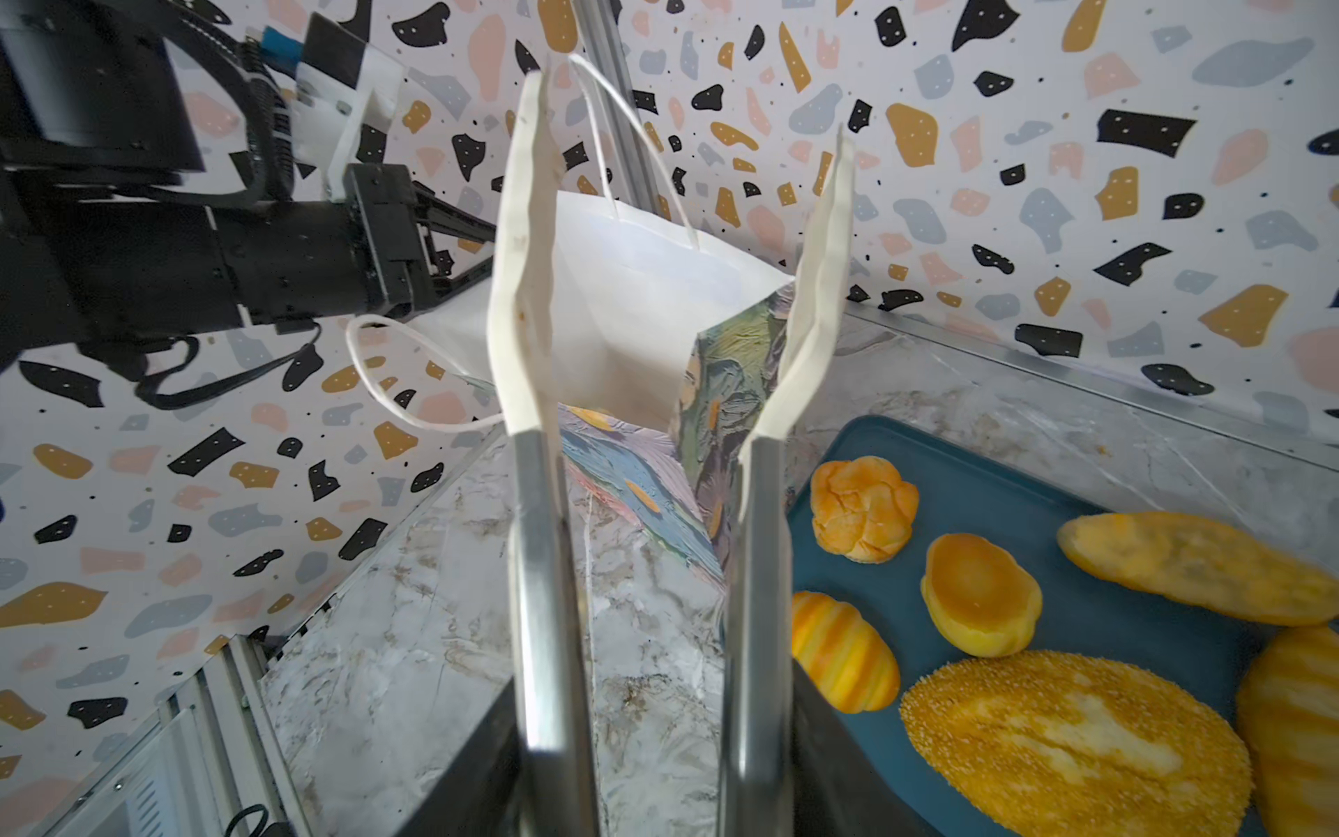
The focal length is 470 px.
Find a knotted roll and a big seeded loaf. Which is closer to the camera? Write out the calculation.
Knotted roll: at (863, 508), depth ≈ 38.7 cm
Big seeded loaf: at (1072, 745), depth ≈ 26.4 cm
Compare the depths: 26.4 < 38.7
Answer: big seeded loaf
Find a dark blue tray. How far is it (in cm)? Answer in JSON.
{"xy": [1000, 477], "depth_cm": 41.7}
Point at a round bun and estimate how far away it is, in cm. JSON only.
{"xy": [979, 593], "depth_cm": 32.3}
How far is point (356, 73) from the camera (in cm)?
26.1
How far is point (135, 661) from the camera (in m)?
0.468
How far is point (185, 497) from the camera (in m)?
0.454
